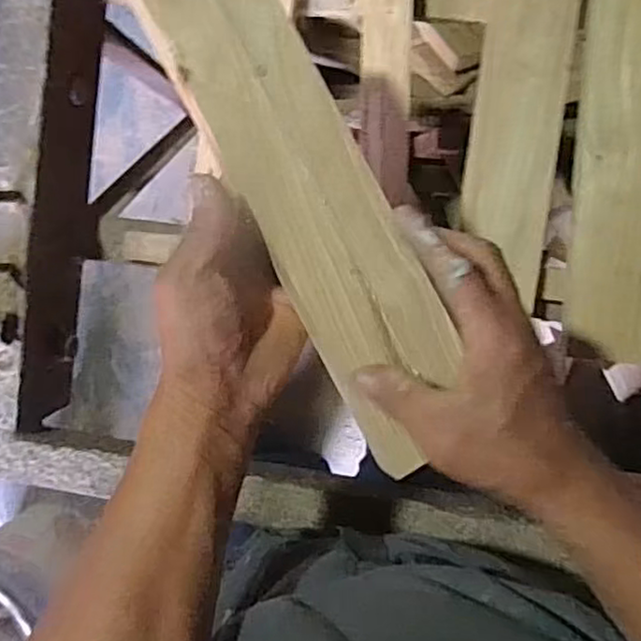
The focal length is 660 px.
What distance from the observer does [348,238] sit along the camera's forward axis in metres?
0.381

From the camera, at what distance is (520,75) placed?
58.0 centimetres

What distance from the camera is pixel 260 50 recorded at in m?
0.372

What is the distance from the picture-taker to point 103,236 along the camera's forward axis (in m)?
0.686

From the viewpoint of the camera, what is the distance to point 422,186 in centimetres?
121.2

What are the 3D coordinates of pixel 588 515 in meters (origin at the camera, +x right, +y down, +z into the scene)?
(0.128, 0.091, 0.332)

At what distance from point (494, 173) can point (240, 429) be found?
0.355 meters

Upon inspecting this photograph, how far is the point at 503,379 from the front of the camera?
31.9 centimetres

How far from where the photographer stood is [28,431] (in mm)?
640

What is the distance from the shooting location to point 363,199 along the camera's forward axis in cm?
38.4

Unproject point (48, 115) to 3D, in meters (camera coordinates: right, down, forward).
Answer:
(-0.261, -0.199, 0.607)

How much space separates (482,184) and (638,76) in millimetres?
160

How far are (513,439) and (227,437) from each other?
5.95 inches

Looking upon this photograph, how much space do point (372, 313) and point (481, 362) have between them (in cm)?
7.9

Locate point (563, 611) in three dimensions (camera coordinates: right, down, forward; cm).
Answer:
(12.6, 14.9, 36.3)

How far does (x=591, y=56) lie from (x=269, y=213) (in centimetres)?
37.9

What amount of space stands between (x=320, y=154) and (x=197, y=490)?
7.81 inches

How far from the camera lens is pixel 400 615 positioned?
33.9 cm
